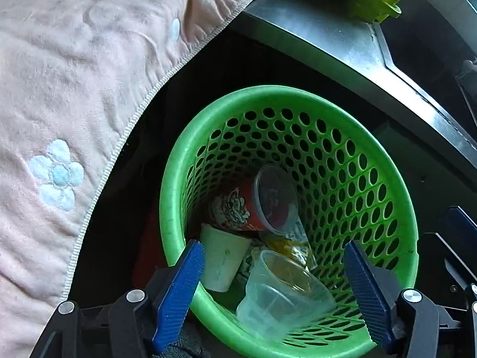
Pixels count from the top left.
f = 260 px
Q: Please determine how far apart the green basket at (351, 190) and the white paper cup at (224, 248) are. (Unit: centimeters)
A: They're about 18.5 cm apart.
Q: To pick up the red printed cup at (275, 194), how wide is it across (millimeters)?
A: Roughly 72 mm.
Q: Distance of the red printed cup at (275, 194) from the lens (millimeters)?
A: 349 mm or so.
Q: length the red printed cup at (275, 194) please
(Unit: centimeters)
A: Approximately 11.3 cm.
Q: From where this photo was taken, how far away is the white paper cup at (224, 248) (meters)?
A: About 0.325 m from the camera.
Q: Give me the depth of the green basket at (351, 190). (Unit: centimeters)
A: Roughly 33.4 cm.
